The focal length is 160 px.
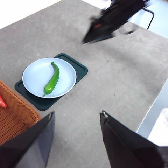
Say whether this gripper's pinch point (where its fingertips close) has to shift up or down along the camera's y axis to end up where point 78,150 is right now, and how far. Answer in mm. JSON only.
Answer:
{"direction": "down", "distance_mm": 167}

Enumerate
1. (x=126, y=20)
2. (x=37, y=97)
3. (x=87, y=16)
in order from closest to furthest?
1. (x=126, y=20)
2. (x=37, y=97)
3. (x=87, y=16)

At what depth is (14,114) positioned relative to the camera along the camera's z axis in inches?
19.93

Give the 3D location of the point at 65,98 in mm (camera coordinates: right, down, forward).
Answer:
(-67, 54, 576)

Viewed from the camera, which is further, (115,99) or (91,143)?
(115,99)

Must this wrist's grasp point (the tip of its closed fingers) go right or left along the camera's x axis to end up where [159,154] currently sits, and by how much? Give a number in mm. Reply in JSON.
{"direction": "right", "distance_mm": 29}

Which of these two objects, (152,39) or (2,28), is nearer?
(2,28)

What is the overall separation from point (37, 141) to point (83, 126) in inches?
17.47

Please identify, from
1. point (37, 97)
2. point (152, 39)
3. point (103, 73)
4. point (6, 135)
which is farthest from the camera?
point (152, 39)

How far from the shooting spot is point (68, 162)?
448 millimetres

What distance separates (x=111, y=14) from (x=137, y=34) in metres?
0.51

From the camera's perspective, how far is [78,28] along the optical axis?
859 mm

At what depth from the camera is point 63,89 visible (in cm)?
59.4

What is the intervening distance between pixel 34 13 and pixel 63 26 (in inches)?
8.05

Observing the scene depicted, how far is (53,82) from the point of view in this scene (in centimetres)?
58.9

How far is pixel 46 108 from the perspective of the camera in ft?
1.77

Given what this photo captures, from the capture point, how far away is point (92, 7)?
1011mm

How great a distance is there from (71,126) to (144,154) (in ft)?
1.53

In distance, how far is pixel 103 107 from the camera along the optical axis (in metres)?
0.57

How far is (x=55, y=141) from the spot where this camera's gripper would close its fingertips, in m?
0.39

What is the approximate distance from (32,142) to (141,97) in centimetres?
58.8

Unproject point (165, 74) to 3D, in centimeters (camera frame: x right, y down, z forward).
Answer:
(35.1, -4.3, 70.7)

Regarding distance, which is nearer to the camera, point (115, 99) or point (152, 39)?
point (115, 99)

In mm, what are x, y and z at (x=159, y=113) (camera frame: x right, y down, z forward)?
(270, 107, 582)

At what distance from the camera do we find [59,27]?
850 mm

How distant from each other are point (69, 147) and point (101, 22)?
1.208ft

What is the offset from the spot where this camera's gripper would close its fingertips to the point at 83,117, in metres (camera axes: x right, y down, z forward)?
(0.003, 0.083, 0.416)
